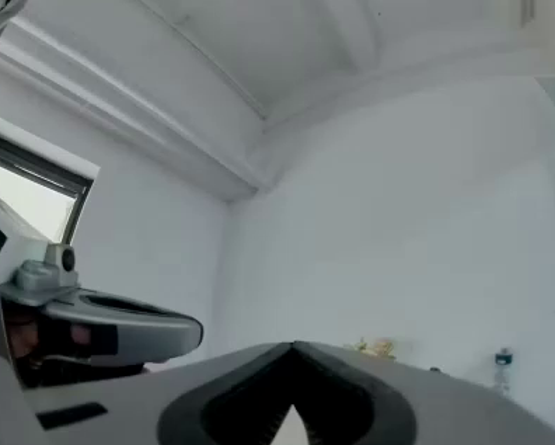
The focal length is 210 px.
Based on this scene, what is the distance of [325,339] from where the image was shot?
0.94 metres

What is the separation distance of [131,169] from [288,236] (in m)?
1.10

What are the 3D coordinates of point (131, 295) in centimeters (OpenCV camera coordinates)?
(-89.4, 42.3, 110.8)

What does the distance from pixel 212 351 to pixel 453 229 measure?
167.9cm

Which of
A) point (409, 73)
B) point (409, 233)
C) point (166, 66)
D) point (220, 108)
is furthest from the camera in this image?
point (220, 108)

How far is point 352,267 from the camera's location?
1.00 meters

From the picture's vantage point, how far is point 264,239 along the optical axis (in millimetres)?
1434

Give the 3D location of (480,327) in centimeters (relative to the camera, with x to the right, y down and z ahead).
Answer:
(79.5, 40.3, 56.1)

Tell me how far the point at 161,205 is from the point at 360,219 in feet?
4.14

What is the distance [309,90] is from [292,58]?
41.3 centimetres

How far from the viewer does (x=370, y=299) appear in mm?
886

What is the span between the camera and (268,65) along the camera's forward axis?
194.6 centimetres

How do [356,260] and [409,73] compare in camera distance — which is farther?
[409,73]

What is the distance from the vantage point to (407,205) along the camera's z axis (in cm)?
93.6

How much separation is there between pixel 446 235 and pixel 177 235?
5.211 feet

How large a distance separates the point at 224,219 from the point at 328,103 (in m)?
1.28

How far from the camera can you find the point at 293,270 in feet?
3.95

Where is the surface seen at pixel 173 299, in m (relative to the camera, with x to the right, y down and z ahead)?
(-0.714, 0.510, 1.309)

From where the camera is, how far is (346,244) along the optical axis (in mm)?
1062

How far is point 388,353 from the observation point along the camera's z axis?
2.168 ft

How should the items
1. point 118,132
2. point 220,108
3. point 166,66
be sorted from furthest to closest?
point 220,108
point 166,66
point 118,132

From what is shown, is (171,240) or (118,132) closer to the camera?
(118,132)

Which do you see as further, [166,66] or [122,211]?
[166,66]
